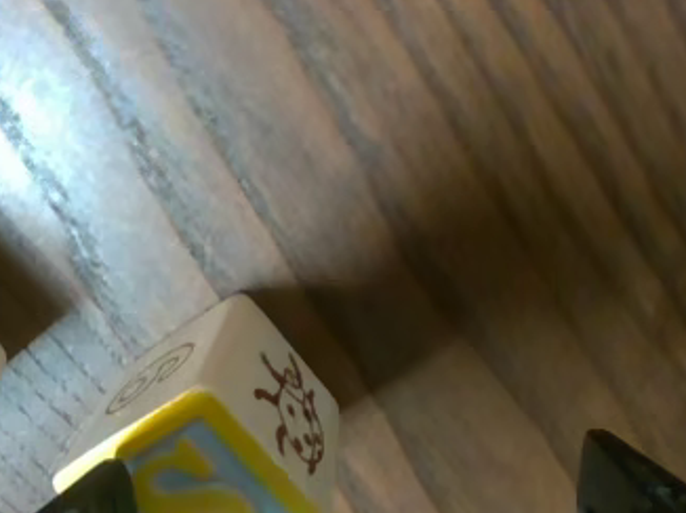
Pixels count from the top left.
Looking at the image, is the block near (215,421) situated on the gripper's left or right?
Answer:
left
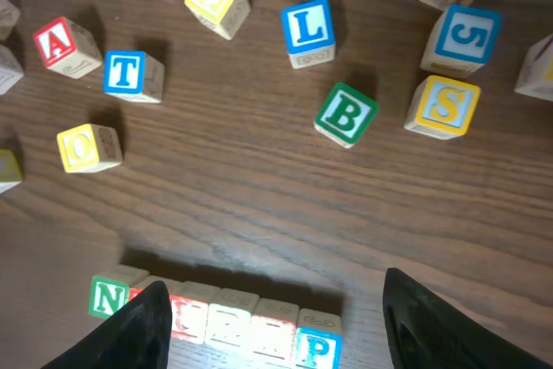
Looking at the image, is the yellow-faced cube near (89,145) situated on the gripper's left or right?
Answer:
left
